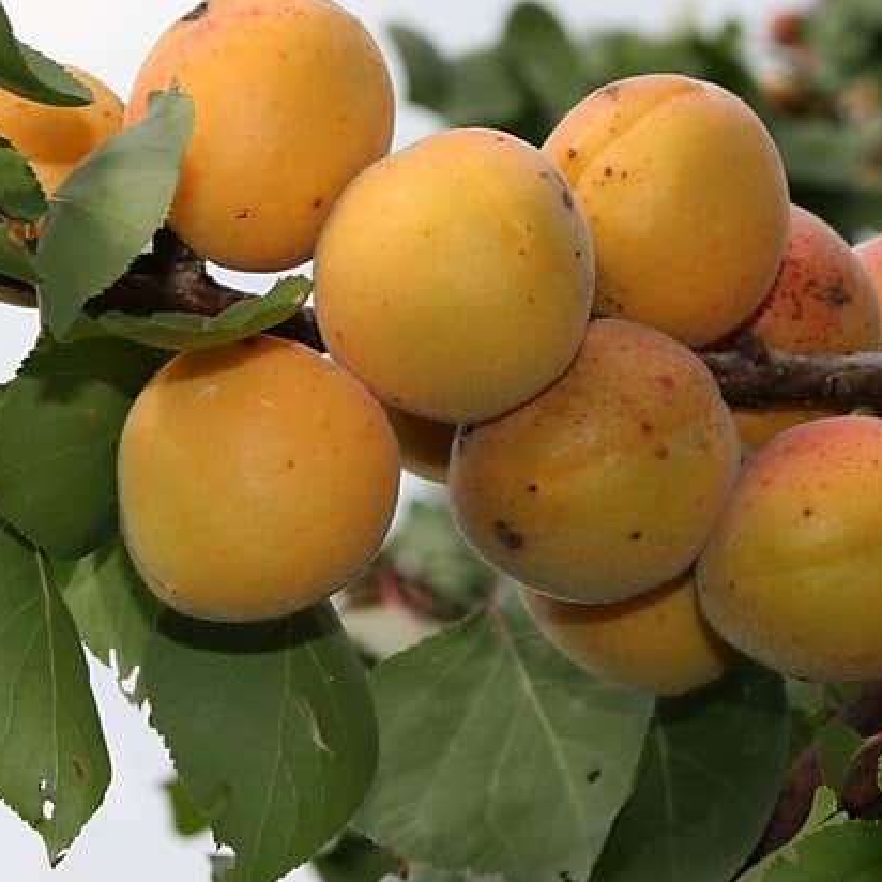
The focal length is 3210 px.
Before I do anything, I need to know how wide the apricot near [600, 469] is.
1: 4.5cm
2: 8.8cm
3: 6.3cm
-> 1: 4.5cm
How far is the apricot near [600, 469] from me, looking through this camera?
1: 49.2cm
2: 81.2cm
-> 1: 49.2cm
